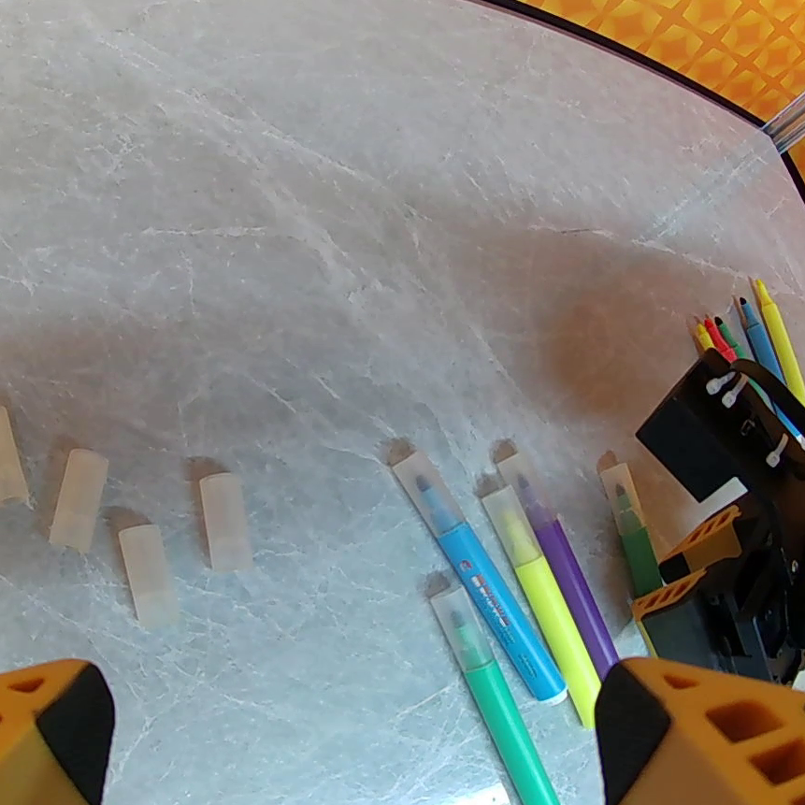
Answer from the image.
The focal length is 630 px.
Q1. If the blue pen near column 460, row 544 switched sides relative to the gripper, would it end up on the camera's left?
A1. Yes.

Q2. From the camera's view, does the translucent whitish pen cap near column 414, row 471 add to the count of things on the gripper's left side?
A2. No.

